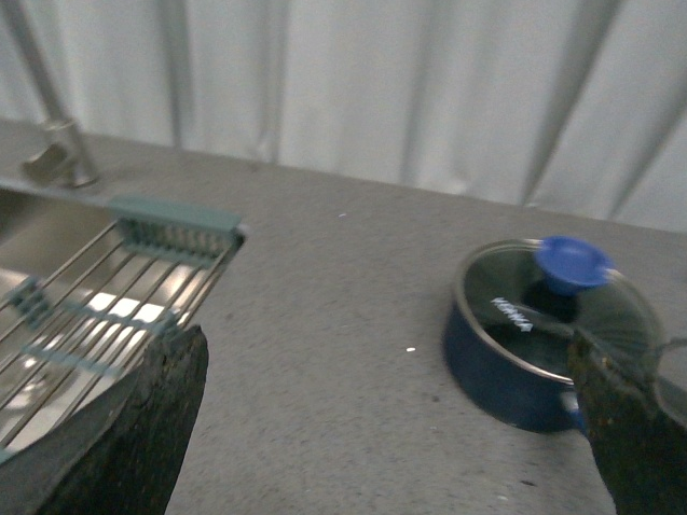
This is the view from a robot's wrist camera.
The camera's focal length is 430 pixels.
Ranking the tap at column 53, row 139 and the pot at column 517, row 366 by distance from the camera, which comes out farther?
the tap
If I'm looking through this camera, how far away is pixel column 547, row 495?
12.8 inches
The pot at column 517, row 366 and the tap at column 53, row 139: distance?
25.4 inches
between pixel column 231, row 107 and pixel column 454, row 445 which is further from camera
pixel column 231, row 107
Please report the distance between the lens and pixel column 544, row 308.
13.9 inches
